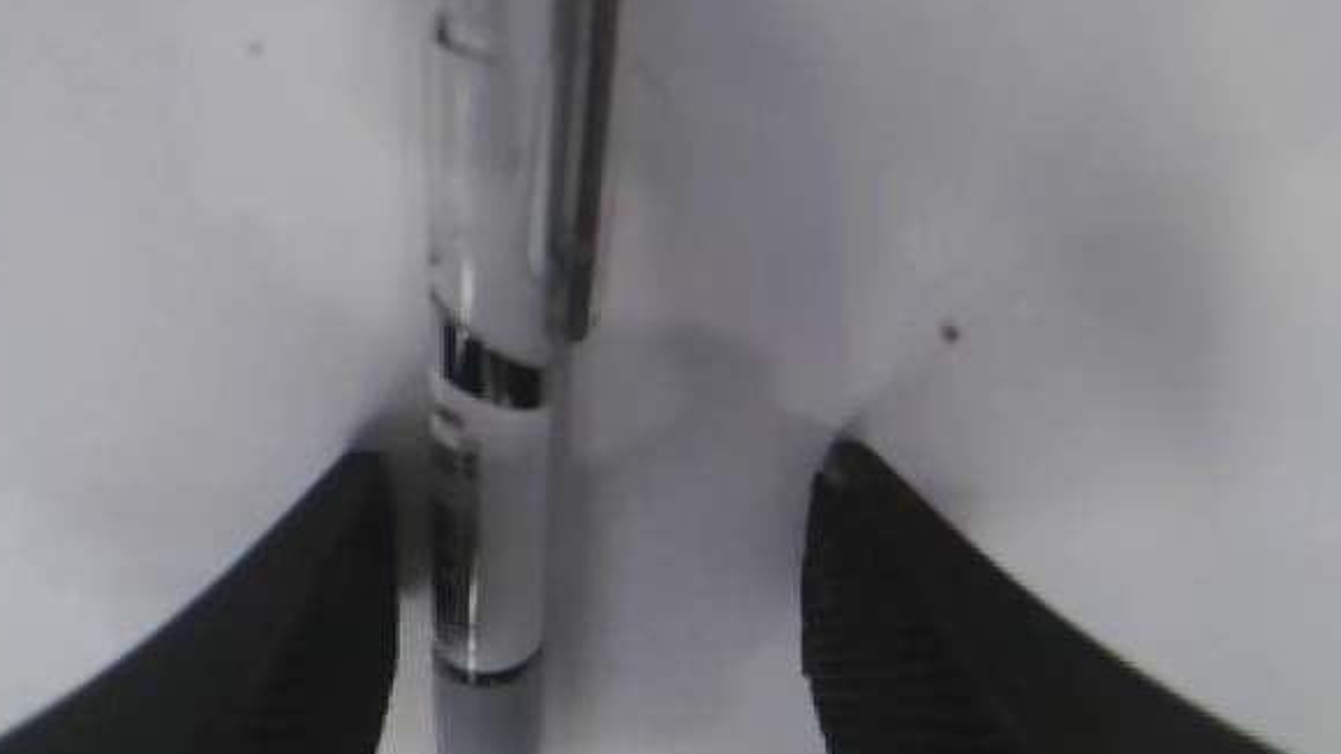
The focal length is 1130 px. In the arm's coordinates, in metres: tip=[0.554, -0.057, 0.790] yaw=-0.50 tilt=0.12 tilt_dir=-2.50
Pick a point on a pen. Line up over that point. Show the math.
Pen: at (498, 315)
Spot straight below the gripper: (595, 483)
Gap right in the picture ≈ -0.008 m
Gap up in the picture ≈ 0.027 m
Picture right, in the arm's axes = (cos(yaw), sin(yaw)) = (cos(-0.50), sin(-0.50)) = (0.878, -0.479)
Picture up, in the arm's axes = (-sin(yaw), cos(yaw)) = (0.479, 0.878)
Move = gap right × picture right + gap up × picture up = -0.008 × (0.878, -0.479) + 0.027 × (0.479, 0.878) = (0.006, 0.028) m
Goal = tip + move = (0.554, -0.057) + (0.006, 0.028) = (0.560, -0.029) m
Distance to move = √(0.006² + 0.028²) = 0.029 m
Lined up before the move (within 0.02 m)? 0.029 ≥ 0.02, so no
